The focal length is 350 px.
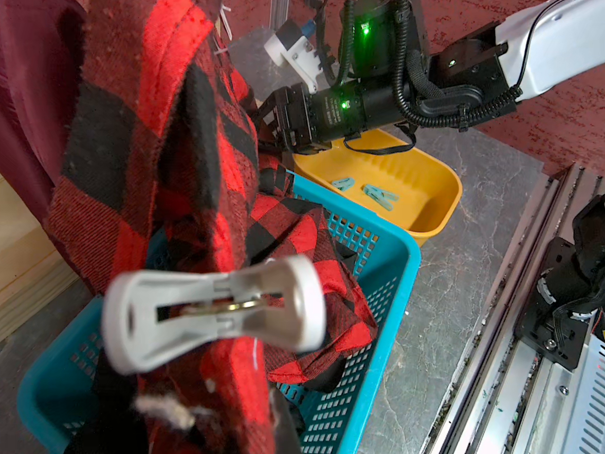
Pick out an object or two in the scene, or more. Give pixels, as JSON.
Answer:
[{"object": "white plastic clothespin", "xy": [213, 314]}, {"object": "red-and-black plaid shirt", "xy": [144, 121]}, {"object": "teal mesh basket", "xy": [384, 282]}, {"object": "yellow plastic tray", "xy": [437, 206]}]

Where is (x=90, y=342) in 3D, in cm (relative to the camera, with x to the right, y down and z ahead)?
(-20.3, 10.3, 31.2)

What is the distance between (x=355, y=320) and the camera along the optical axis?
0.333 m

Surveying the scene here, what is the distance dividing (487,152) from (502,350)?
379mm

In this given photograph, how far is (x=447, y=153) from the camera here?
0.695 metres

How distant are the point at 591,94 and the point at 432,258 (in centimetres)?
40.7

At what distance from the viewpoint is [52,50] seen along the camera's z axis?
0.170m

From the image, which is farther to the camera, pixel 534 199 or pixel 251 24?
pixel 251 24

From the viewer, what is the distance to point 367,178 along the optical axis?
24.27 inches

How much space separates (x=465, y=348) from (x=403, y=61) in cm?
34.2

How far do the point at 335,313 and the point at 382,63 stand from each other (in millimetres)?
222

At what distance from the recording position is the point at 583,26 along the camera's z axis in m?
0.277

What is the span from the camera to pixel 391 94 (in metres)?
0.342

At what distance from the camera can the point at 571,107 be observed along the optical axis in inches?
26.61

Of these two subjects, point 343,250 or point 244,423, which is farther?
point 343,250

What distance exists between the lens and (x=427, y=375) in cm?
44.5

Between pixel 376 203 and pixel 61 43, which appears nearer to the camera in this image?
pixel 61 43

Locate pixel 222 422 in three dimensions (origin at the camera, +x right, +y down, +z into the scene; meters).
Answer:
(-0.016, 0.036, 0.067)
